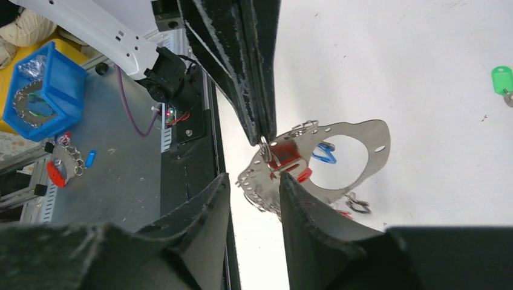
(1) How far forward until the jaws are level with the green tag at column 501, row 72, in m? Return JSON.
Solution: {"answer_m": 0.240}
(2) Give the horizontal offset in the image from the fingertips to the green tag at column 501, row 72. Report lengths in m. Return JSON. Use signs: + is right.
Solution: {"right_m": 0.354}
